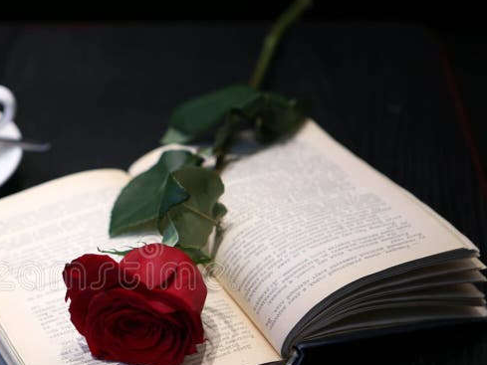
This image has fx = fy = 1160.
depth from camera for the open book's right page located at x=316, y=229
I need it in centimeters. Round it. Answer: 70
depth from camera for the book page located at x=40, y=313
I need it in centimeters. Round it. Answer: 68
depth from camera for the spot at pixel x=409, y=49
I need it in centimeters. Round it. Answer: 99
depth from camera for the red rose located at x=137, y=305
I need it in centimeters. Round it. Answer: 62
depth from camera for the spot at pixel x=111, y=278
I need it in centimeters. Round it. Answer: 62
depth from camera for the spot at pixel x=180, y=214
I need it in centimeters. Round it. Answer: 70
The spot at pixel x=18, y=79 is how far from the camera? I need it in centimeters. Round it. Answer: 95
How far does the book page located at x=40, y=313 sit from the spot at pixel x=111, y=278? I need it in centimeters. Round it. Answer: 7
